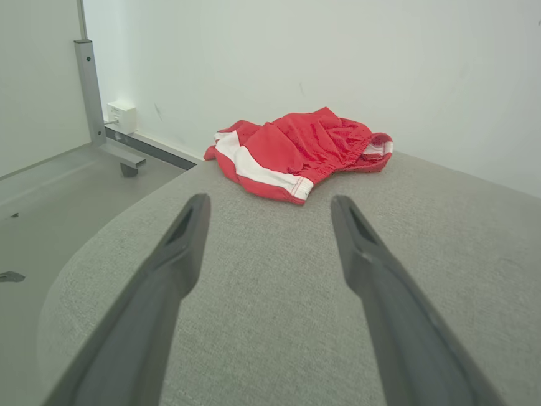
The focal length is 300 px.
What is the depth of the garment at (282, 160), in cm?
41.7
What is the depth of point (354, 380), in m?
0.20
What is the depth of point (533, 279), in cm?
27.4
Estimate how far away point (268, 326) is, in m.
0.23
